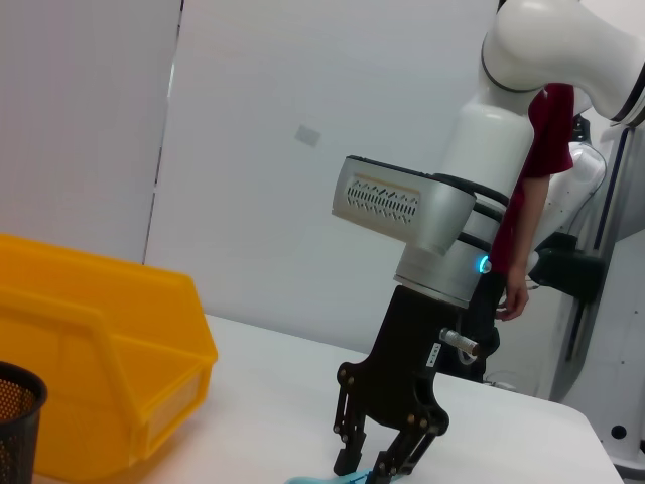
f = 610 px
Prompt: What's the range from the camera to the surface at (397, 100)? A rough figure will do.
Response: Approximately 791 millimeters.

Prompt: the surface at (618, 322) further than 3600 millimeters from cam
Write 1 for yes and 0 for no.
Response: 0

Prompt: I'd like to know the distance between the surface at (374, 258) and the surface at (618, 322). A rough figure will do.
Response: Looks like 1392 millimeters.

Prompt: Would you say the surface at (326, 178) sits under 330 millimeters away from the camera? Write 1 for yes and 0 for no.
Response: 0

